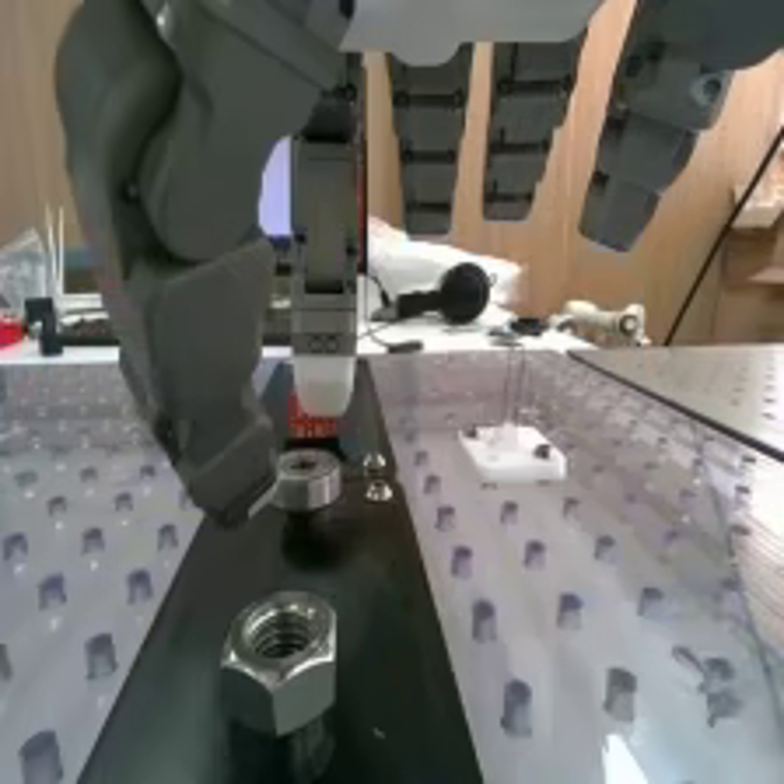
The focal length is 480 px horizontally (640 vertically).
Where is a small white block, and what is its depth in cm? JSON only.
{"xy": [512, 456], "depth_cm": 20.2}
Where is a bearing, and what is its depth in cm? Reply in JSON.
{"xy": [306, 477], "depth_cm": 14.1}
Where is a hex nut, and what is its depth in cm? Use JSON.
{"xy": [281, 663], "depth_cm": 7.5}
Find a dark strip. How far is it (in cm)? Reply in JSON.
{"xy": [404, 701], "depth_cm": 9.3}
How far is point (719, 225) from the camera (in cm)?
283.8
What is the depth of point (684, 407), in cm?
29.2
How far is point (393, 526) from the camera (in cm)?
15.0
